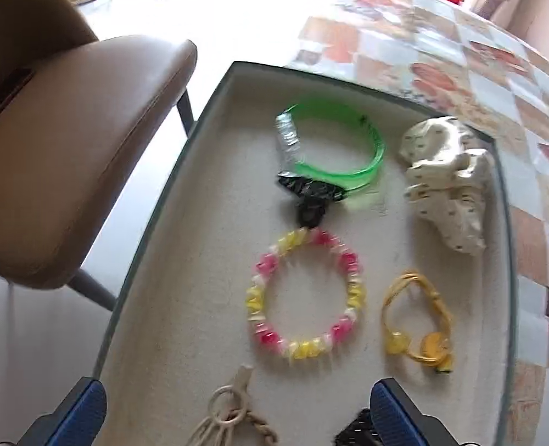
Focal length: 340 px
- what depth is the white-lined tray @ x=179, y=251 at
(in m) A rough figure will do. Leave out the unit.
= 0.19
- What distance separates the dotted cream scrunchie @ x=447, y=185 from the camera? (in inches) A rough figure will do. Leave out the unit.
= 7
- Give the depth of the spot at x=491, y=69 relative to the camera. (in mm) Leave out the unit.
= 340
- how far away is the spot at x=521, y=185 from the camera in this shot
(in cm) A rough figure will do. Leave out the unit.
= 25
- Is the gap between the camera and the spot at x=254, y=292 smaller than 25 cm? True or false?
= True
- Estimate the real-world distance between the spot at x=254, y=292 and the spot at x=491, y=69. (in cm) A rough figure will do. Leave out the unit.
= 42
